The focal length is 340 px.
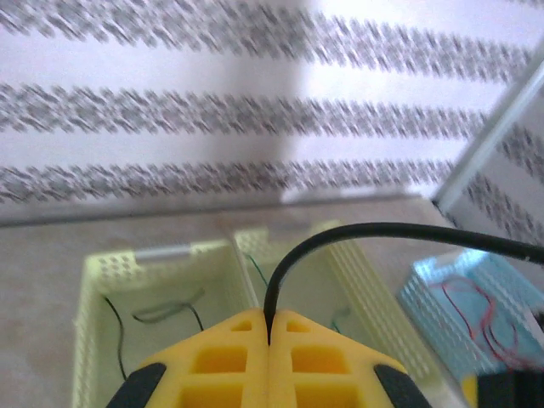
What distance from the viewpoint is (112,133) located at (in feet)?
1.680

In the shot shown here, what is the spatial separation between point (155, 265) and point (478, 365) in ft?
1.579

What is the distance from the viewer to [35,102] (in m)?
0.449

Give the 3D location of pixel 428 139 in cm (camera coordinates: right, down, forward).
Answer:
(36.1, -14.9, 73.8)

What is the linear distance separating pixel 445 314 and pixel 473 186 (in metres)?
0.451

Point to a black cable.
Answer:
(382, 227)

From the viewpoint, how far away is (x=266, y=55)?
0.502 metres

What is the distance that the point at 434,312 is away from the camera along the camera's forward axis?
52.2cm

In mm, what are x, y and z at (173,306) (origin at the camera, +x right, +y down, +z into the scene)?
(-140, 150, 503)

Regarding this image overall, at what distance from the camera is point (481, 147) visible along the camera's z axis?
77.0cm

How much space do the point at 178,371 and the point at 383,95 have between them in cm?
64.9

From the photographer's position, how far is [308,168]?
0.693 metres

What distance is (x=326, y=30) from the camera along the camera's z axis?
0.501 metres

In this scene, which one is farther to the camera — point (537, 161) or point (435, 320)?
point (537, 161)

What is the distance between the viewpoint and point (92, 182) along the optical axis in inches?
22.03

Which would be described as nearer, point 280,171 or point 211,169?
point 211,169

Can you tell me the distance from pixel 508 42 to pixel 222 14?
0.537m

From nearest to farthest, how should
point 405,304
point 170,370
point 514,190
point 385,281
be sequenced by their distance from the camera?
point 170,370
point 405,304
point 385,281
point 514,190
